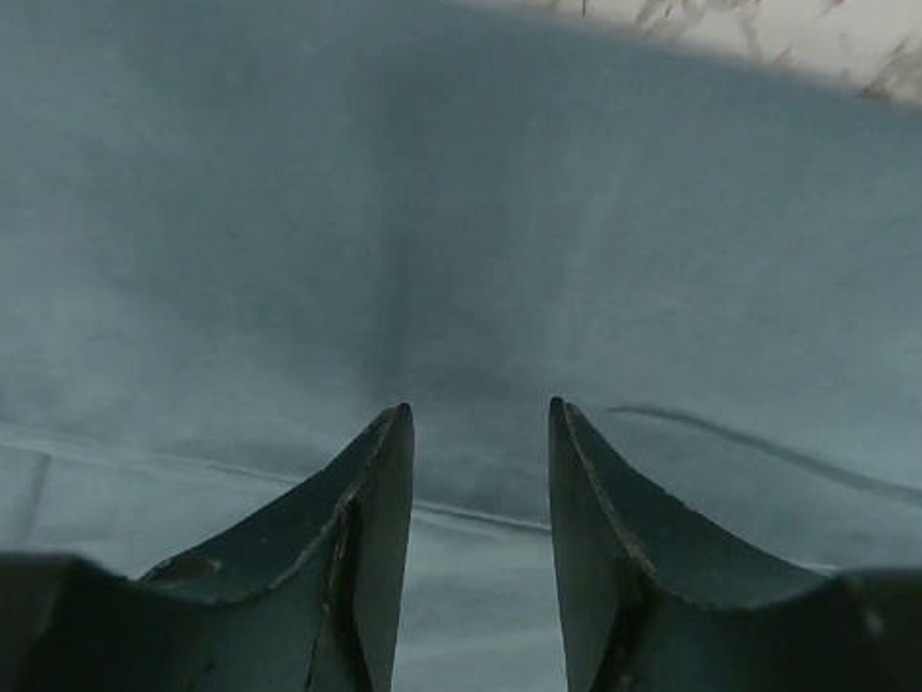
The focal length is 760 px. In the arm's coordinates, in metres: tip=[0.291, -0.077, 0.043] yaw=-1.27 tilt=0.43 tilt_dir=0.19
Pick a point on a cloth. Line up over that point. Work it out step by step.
Cloth: pixel (206, 206)
Going straight down, the gripper lands at: (472, 364)
Error right in the picture: about -0.052 m
Error up in the picture: about 0.038 m
Picture right, in the arm's axes = (cos(yaw), sin(yaw)) = (cos(-1.27), sin(-1.27)) = (0.296, -0.955)
Picture up, in the arm's axes = (-sin(yaw), cos(yaw)) = (0.955, 0.296)
Move = error right * picture right + error up * picture up = -0.052 * (0.296, -0.955) + 0.038 * (0.955, 0.296) = (0.021, 0.061) m
New position = tip + move = (0.291, -0.077) + (0.021, 0.061) = (0.312, -0.016) m
Length of the move = sqrt(0.021^2 + 0.061^2) = 0.065 m
Lined up before the move (within 0.02 m)? 0.065 >= 0.02, so no
